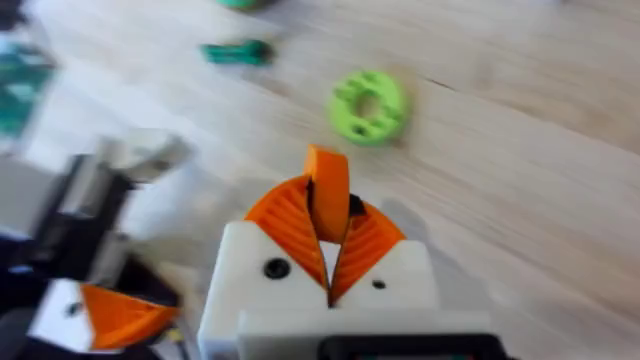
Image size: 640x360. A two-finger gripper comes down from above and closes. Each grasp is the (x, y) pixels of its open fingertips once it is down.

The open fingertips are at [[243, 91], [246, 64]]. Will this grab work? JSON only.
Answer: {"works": false, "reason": "finger_hits_object"}

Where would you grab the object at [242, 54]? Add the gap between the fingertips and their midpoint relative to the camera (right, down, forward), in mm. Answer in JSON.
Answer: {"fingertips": [[238, 78], [240, 37]], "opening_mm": 67, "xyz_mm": [-120, -164, 513]}

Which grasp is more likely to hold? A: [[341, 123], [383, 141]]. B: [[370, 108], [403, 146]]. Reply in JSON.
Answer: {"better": "B", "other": "too_narrow"}

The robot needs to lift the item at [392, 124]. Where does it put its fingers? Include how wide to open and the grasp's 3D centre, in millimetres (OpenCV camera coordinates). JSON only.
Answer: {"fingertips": [[351, 154], [371, 110]], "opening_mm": 57, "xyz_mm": [43, -49, 426]}

